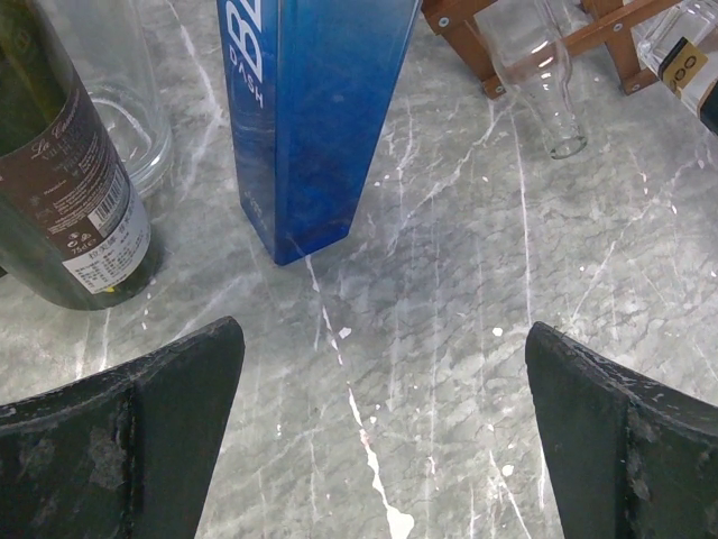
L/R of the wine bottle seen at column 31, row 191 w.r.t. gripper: left
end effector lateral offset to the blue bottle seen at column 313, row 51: 2.7 centimetres left
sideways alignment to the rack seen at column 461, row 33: 4.9 centimetres right
